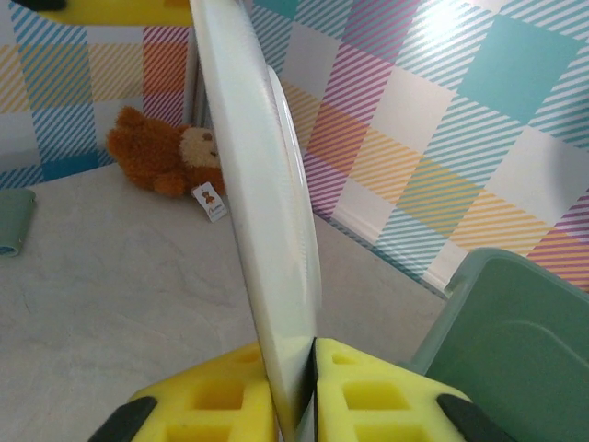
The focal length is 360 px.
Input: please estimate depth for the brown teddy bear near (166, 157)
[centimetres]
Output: 51.3 centimetres
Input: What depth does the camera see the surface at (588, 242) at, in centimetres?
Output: 40.4 centimetres
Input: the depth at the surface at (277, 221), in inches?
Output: 2.8 inches
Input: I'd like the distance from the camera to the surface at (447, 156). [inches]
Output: 18.4 inches
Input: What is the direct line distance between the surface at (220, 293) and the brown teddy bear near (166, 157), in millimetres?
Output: 215 millimetres
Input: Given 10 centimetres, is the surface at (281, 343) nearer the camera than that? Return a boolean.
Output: true
